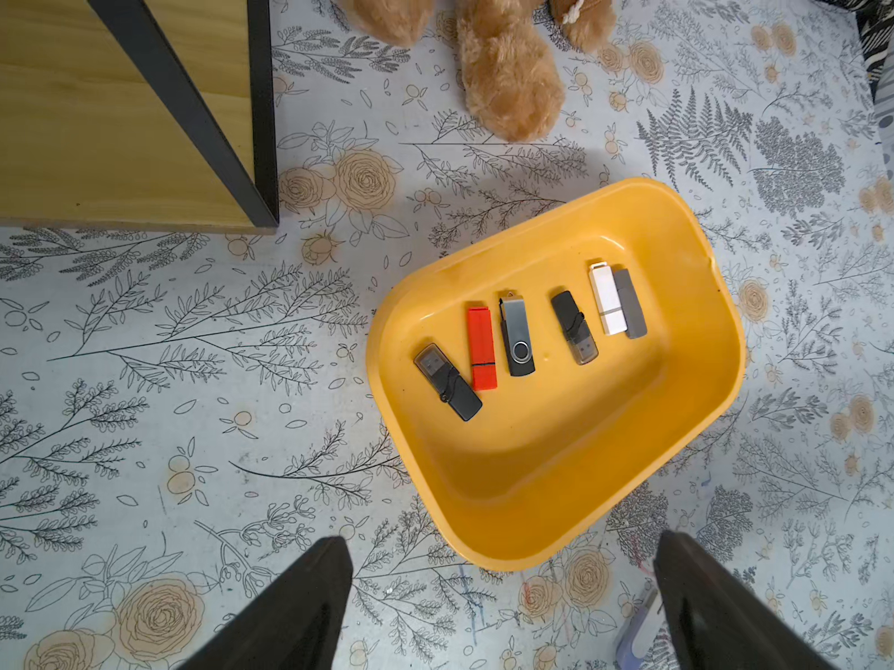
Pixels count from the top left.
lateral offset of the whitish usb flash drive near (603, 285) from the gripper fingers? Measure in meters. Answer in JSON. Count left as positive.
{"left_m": -0.089}
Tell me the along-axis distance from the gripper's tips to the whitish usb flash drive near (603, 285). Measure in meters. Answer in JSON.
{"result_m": 0.229}
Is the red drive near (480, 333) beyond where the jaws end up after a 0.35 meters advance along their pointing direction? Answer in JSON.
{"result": false}
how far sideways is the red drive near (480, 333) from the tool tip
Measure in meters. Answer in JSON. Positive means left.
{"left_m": 0.010}
